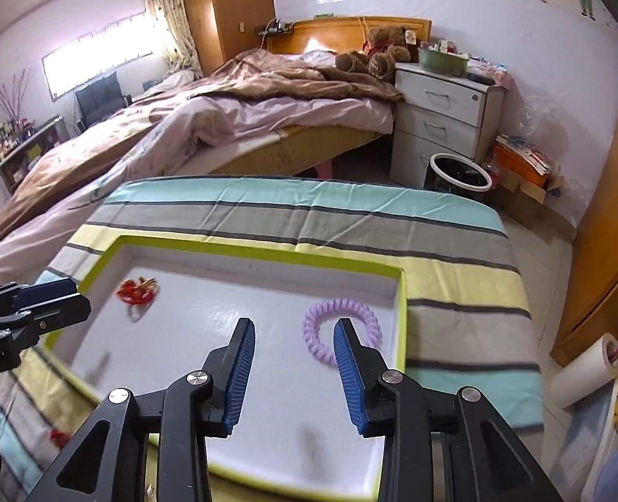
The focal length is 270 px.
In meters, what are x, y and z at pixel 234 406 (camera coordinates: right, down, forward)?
(-0.023, 0.048, 0.072)

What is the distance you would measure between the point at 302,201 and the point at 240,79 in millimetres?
1643

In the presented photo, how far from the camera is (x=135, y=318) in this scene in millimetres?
197

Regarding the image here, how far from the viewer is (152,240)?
0.231 m

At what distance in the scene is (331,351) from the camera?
17.4 centimetres

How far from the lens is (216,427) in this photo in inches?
2.39

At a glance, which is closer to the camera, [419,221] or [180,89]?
[419,221]

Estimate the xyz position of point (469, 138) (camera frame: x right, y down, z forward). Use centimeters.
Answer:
(61.6, -42.9, 82.7)

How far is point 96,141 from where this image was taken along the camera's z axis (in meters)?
0.929

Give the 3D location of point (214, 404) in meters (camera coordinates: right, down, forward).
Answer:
(-0.028, 0.046, 0.067)

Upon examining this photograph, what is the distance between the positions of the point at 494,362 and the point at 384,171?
124.5 cm

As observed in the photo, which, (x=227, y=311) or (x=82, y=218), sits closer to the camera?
(x=227, y=311)

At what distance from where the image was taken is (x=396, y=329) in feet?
0.543

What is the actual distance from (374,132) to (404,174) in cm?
26.5

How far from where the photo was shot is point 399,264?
22.6 cm

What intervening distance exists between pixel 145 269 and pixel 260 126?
67.1 centimetres

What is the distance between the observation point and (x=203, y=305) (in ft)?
0.677

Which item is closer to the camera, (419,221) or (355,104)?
(419,221)

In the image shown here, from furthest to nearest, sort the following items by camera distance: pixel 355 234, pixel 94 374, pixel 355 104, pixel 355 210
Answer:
pixel 355 104
pixel 355 210
pixel 355 234
pixel 94 374

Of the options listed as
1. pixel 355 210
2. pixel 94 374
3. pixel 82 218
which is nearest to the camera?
pixel 94 374

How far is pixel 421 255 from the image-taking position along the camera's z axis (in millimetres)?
231

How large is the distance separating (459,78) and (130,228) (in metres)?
1.098

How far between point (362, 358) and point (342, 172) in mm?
1249
